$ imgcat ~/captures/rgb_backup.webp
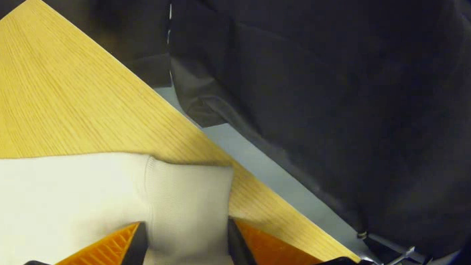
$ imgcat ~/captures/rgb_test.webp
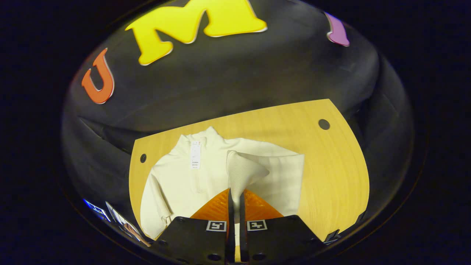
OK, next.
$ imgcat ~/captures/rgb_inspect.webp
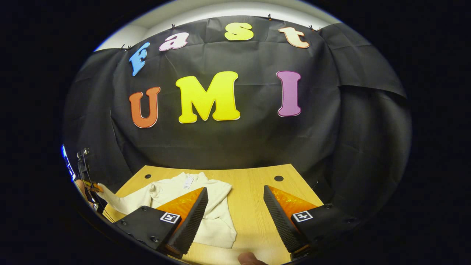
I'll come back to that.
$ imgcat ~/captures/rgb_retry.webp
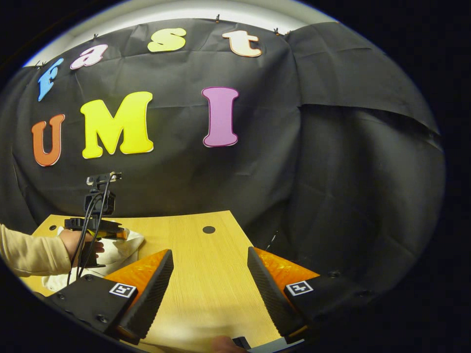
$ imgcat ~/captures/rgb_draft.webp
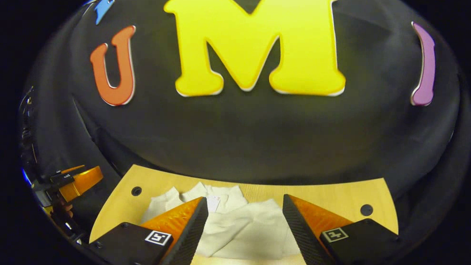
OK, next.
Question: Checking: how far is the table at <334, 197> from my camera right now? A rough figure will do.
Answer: approx. 16 inches

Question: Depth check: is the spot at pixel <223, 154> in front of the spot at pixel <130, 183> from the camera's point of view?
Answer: yes

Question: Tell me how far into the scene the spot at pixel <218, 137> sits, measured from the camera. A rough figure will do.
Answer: approx. 17 inches

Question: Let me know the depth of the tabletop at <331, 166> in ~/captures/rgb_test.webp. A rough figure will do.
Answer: approx. 12 inches

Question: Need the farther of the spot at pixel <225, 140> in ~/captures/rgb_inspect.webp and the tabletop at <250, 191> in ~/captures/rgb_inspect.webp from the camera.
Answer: the spot at pixel <225, 140> in ~/captures/rgb_inspect.webp

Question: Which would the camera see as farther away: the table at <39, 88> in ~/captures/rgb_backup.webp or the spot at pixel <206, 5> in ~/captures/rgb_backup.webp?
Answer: the spot at pixel <206, 5> in ~/captures/rgb_backup.webp

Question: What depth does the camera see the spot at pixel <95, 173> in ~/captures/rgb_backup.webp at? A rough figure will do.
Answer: approx. 5 inches

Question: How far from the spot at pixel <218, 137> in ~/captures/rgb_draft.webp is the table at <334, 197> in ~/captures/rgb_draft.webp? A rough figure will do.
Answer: approx. 18 inches

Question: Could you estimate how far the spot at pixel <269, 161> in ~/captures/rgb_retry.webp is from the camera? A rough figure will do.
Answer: approx. 32 inches

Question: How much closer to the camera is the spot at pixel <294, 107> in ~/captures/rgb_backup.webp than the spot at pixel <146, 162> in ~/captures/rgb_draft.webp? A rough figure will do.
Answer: 4 inches

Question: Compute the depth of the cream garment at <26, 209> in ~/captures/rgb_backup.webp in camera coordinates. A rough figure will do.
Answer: approx. 4 inches

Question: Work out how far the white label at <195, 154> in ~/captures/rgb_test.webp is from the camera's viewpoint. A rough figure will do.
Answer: approx. 17 inches

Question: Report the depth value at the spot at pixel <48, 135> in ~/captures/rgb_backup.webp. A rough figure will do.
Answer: approx. 6 inches

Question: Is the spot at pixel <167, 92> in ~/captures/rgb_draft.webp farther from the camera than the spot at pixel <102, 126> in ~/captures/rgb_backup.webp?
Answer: yes

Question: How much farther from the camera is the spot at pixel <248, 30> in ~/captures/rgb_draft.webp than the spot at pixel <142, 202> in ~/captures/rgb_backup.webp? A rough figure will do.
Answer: 4 inches

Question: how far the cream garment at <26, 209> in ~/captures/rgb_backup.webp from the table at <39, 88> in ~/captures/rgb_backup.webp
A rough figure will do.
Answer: approx. 6 inches

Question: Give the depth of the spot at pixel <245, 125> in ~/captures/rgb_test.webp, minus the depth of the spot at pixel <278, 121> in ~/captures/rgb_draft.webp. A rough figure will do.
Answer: 5 inches

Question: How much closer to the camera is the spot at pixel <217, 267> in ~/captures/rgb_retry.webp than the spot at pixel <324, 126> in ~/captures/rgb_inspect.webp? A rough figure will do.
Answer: 9 inches

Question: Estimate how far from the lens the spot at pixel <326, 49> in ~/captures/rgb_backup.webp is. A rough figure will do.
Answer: approx. 14 inches

